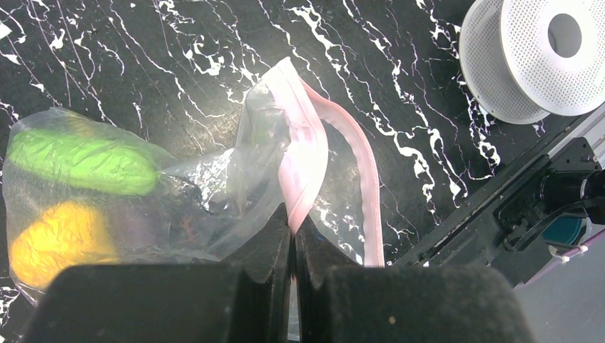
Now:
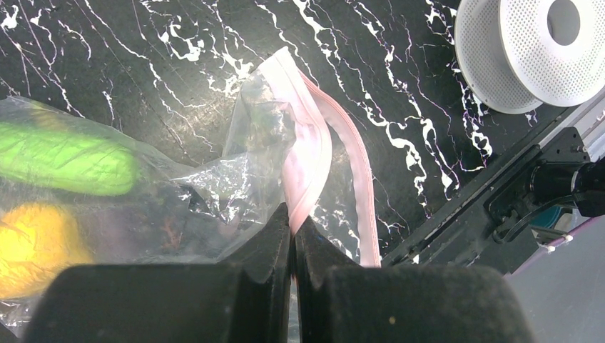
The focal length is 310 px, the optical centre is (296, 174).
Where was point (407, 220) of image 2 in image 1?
[416, 226]
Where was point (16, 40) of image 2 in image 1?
[62, 58]
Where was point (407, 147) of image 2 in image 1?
[414, 156]
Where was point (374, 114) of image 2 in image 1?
[382, 124]
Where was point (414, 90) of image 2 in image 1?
[421, 101]
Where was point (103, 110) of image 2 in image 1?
[132, 119]
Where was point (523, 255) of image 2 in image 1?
[536, 265]
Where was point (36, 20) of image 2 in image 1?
[79, 41]
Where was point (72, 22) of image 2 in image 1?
[109, 42]
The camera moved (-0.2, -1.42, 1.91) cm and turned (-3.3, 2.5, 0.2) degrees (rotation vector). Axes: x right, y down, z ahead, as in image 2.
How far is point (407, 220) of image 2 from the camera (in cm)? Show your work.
In image 1: (416, 226)
Lens distortion: small
Corrected for the turn = (416, 226) rotated by (3.3, -2.5, -0.2) degrees = (400, 207)
Disparity in y = 207 - 220 = -13 px
Pixels from centre = 207 - 174 = 33 px
Depth = (focal length * move down - pixels from centre * move ahead) / disparity = (310 * (-1.42) - 33 * 1.91) / (-13) = (-440.2 - 63.03) / (-13) = -503.23 / (-13) = 38.7 cm
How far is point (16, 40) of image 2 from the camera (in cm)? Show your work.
In image 1: (62, 58)
Lens distortion: small
Corrected for the turn = (62, 58) rotated by (3.3, -2.5, -0.2) degrees = (33, 33)
Disparity in x = 33 - 16 = 17 px
Pixels from centre = 33 - 296 = -263 px
Depth = (focal length * move right - pixels from centre * move ahead) / disparity = (310 * (-0.2) - (-263) * 1.91) / 17 = (-62 - (-502.33)) / 17 = 440.33 / 17 = 25.9 cm
